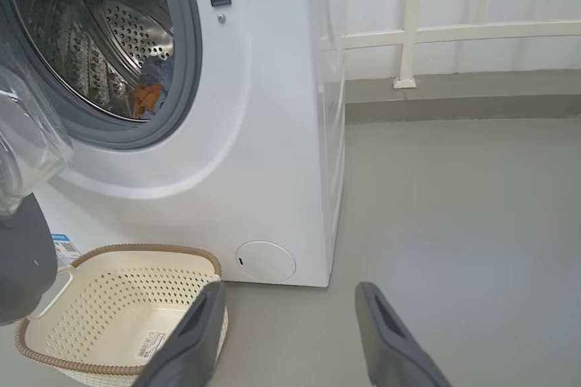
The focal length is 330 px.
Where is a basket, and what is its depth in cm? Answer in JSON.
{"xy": [97, 333], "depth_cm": 58.1}
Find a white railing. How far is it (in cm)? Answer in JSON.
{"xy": [394, 36], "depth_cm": 97.4}
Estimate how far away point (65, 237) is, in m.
0.63
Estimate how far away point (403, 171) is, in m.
0.85
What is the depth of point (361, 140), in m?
1.01
